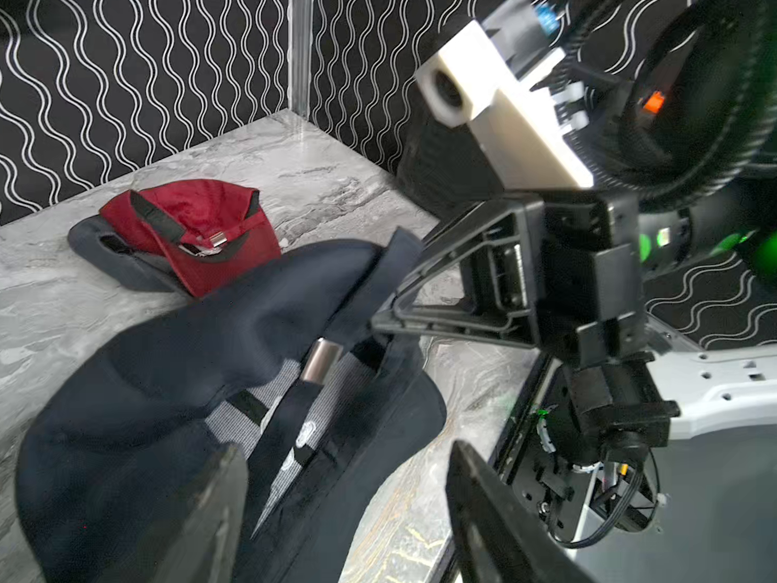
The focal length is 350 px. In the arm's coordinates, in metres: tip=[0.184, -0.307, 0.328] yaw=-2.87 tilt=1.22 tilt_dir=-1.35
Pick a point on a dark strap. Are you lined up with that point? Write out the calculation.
Dark strap: at (349, 322)
Going straight down, the gripper lands at: (300, 567)
Error right in the picture: about 0.006 m
Error up in the picture: about 0.068 m
Picture right, in the arm's axes = (cos(yaw), sin(yaw)) = (cos(-2.87), sin(-2.87)) = (-0.963, -0.268)
Picture up, in the arm's axes = (-sin(yaw), cos(yaw)) = (0.268, -0.963)
Move = error right * picture right + error up * picture up = 0.006 * (-0.963, -0.268) + 0.068 * (0.268, -0.963) = (0.012, -0.067) m
Target = tip + move = (0.184, -0.307) + (0.012, -0.067) = (0.196, -0.374) m
Length of the move = sqrt(0.012^2 + (-0.067)^2) = 0.068 m
Lined up (within 0.02 m)? 0.068 >= 0.02, so no
